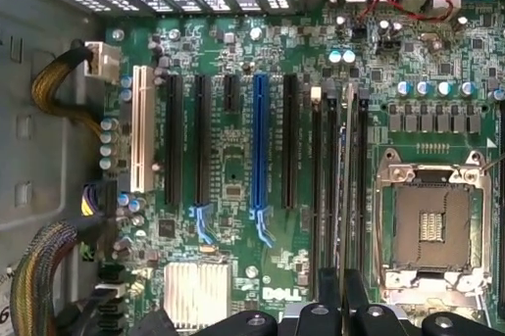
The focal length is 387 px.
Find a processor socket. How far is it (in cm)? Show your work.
Location: (431, 224)
Endpoints: (431, 163), (431, 297)
Span in pixels = 297 - 163 = 134 px
True span ≈ 8.7 cm
Depth = focal length × true span / span in pixels = 387 × 8.7 / 134 = 25.1 cm
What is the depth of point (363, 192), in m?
0.26
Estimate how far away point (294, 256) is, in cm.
26.6
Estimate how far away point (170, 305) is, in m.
0.26
